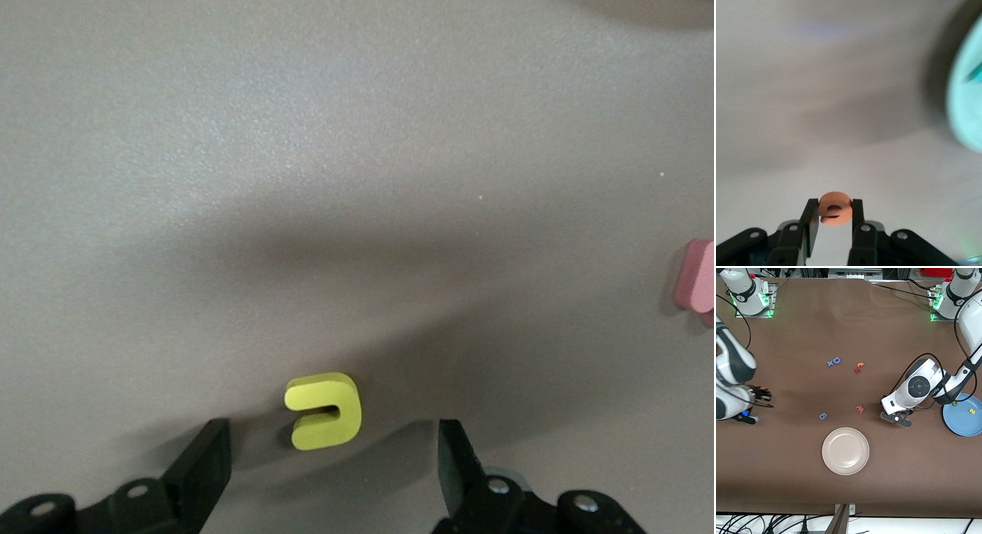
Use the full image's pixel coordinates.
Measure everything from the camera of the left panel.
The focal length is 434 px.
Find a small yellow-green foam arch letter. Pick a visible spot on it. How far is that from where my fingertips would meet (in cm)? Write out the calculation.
Where the fingertips would meet: at (333, 435), depth ≈ 16.4 cm
Small yellow-green foam arch letter: at (324, 410), depth ≈ 15.0 cm
Ahead = object depth - fingertip depth = 15.0 - 16.4 = -1.4 cm
Right of the fingertips ≈ -0.2 cm
Down from the fingertips ≈ -1.4 cm
Total distance = √(ahead² + right² + down²) = √((-1.4)² + (-0.2)² + (-1.4)²) = 2.0 cm
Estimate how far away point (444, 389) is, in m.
0.153
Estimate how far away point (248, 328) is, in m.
0.142
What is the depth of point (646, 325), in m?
0.156
